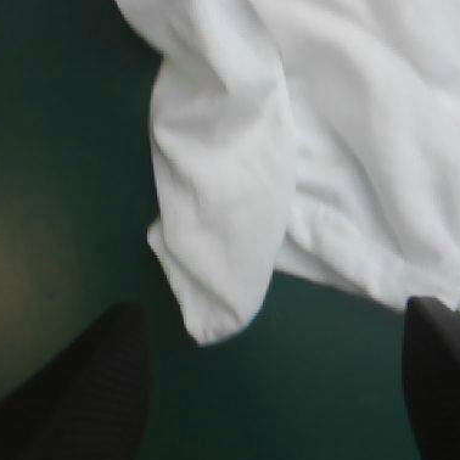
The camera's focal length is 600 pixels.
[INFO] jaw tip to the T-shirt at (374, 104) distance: 14.3 cm.
